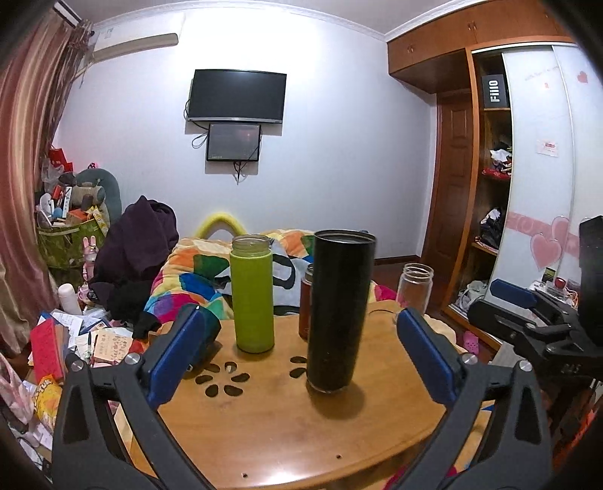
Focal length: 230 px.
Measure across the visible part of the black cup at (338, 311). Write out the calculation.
Physical span ≈ 5.8 cm
Edges: (310, 310), (365, 313)
Span in the image = √((365 − 310)² + (313 − 310)²) = 55 px
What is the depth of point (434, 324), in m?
0.581
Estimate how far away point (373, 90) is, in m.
1.813
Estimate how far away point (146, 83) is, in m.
1.200
